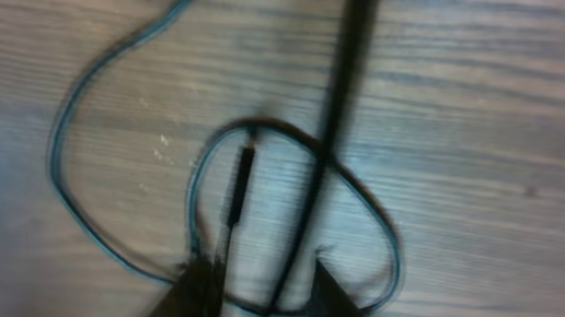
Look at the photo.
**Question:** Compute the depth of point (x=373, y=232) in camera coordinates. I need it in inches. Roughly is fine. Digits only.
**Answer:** 8

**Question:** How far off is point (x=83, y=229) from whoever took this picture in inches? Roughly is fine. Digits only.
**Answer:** 9

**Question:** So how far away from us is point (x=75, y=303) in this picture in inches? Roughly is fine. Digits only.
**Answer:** 11

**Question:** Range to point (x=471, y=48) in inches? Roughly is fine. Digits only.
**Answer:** 5

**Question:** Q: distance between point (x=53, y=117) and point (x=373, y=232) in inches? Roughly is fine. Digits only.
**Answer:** 7

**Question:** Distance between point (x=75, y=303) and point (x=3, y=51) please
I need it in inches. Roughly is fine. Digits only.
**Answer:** 8

